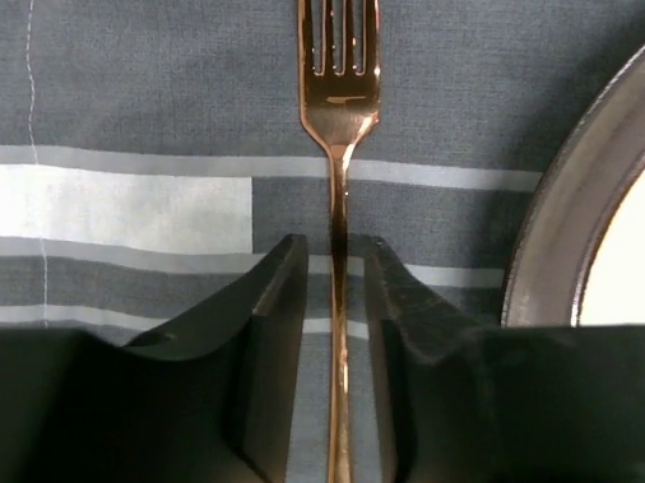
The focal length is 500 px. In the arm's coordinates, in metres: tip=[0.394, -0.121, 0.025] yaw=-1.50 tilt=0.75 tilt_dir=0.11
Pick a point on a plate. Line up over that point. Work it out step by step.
Plate: pixel (637, 228)
Where the gripper would land: (332, 242)
Offset right in the picture ≈ 0.089 m
Offset up in the picture ≈ 0.006 m
Picture right, in the arm's axes = (cos(yaw), sin(yaw)) = (cos(-1.50), sin(-1.50)) = (0.071, -0.997)
Picture up, in the arm's axes = (-sin(yaw), cos(yaw)) = (0.997, 0.071)
Move = offset right × picture right + offset up × picture up = 0.089 × (0.071, -0.997) + 0.006 × (0.997, 0.071) = (0.012, -0.088) m
Target = tip + move = (0.394, -0.121) + (0.012, -0.088) = (0.406, -0.209) m
Distance to move = √(0.012² + (-0.088)²) = 0.089 m
Lined up to begin with (within 0.02 m)? 0.089 ≥ 0.02, so no
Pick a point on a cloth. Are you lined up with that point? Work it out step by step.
Cloth: pixel (148, 158)
Where the gripper would land: (332, 242)
Offset right in the picture ≈ -0.055 m
Offset up in the picture ≈ 0.027 m
Picture right, in the arm's axes = (cos(yaw), sin(yaw)) = (cos(-1.50), sin(-1.50)) = (0.071, -0.997)
Picture up, in the arm's axes = (-sin(yaw), cos(yaw)) = (0.997, 0.071)
Move = offset right × picture right + offset up × picture up = -0.055 × (0.071, -0.997) + 0.027 × (0.997, 0.071) = (0.023, 0.057) m
Target = tip + move = (0.394, -0.121) + (0.023, 0.057) = (0.417, -0.064) m
Distance to move = √(0.023² + 0.057²) = 0.061 m
Lined up (within 0.02 m)? 0.061 ≥ 0.02, so no
